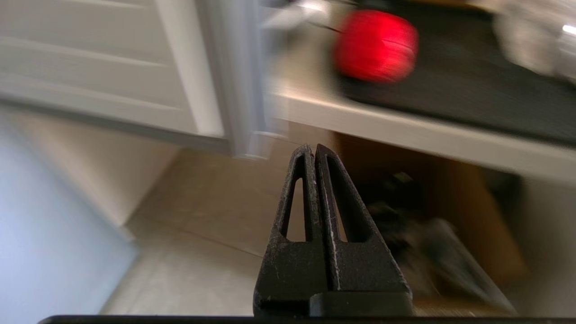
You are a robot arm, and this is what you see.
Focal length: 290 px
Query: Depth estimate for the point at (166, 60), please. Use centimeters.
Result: around 26.8 centimeters
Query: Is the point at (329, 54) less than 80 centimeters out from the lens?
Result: yes
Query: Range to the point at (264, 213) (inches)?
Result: around 48.7 inches
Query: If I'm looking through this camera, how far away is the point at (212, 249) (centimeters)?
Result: around 112.9 centimeters
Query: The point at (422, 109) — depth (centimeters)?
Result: around 34.6 centimeters
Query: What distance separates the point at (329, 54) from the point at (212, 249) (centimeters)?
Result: around 92.5 centimeters
